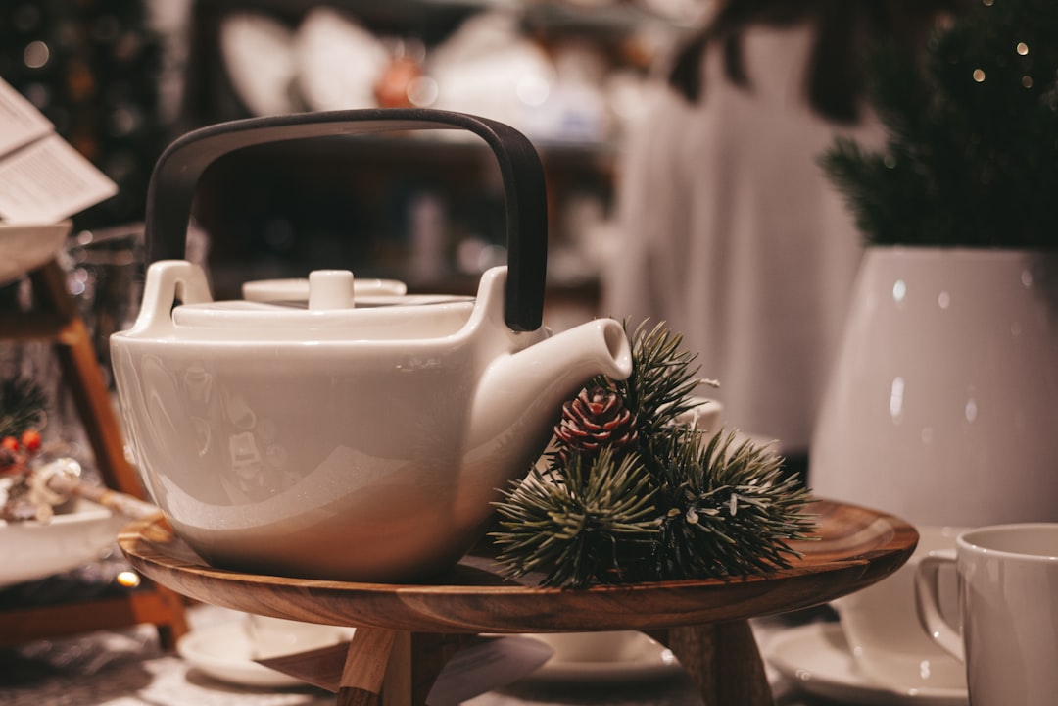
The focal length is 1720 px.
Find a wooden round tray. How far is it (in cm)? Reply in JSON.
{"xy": [544, 609], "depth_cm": 69.6}
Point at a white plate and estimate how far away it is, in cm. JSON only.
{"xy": [238, 654], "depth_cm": 97.1}
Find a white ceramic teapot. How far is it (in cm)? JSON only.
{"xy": [344, 384], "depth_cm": 72.8}
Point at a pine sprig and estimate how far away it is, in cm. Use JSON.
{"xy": [649, 489], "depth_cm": 75.4}
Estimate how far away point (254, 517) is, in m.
0.75
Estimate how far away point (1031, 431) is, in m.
0.91
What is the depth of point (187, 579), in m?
0.74
